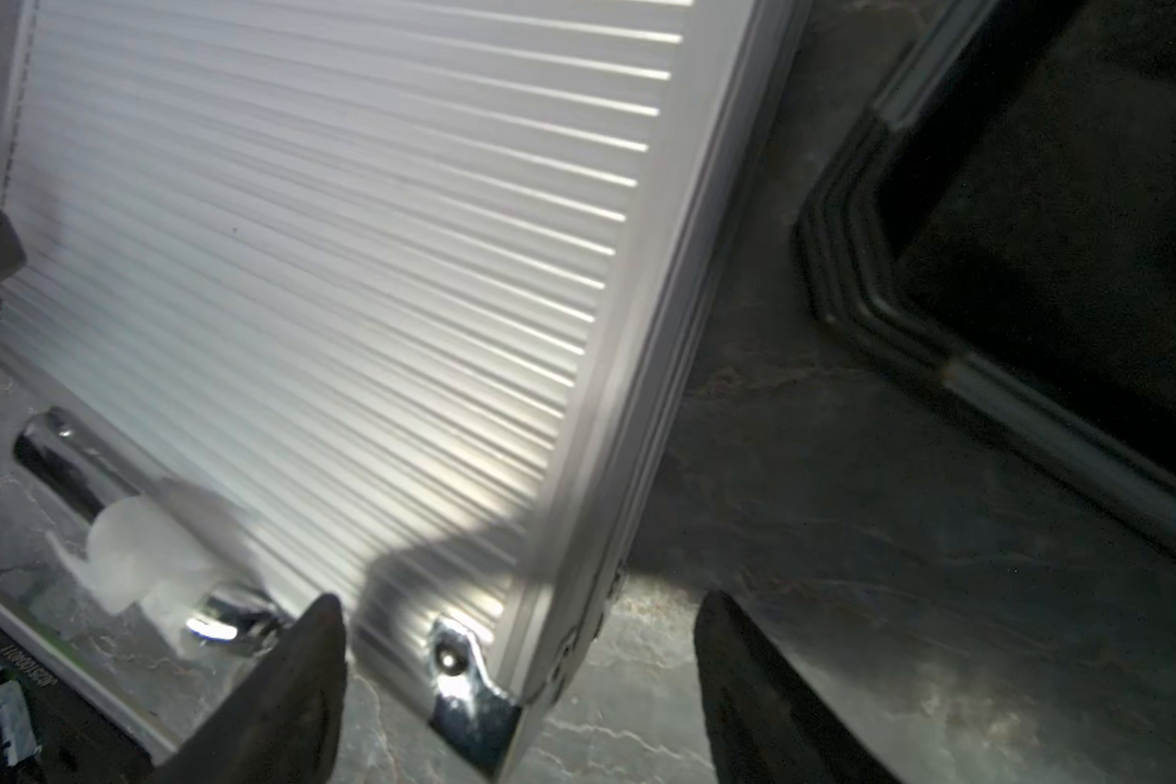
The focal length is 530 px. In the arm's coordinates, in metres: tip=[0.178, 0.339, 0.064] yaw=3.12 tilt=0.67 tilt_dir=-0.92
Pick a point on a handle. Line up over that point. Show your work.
Handle: pixel (126, 503)
Where the gripper would land: (521, 628)
Gap right in the image ≈ -0.087 m
Gap up in the image ≈ 0.014 m
Image right, in the arm's axes = (cos(yaw), sin(yaw)) = (cos(3.12), sin(3.12)) = (-1.000, 0.022)
Image up, in the arm's axes = (-sin(yaw), cos(yaw)) = (-0.022, -1.000)
Move = gap right × image right + gap up × image up = -0.087 × (-1.000, 0.022) + 0.014 × (-0.022, -1.000) = (0.087, -0.016) m
Goal = tip + move = (0.178, 0.339) + (0.087, -0.016) = (0.265, 0.323) m
Distance to move = √(0.087² + (-0.016)²) = 0.088 m
Already lined up (within 0.02 m)? 0.088 ≥ 0.02, so no
